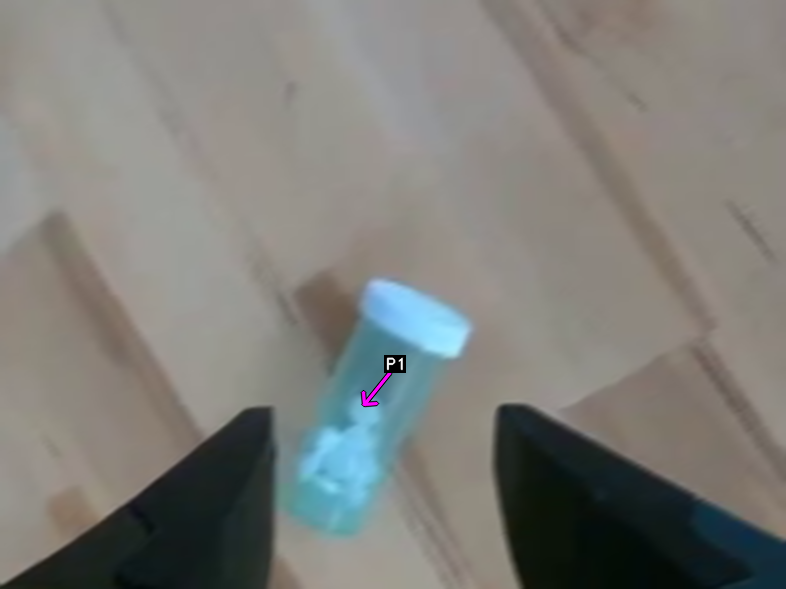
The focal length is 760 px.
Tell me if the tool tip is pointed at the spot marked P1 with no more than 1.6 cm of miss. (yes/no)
no
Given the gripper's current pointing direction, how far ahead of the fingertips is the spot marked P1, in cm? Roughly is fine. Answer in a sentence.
The forward offset of the spot marked P1 from the gripper's fingertips along the tool axis is 8 cm.
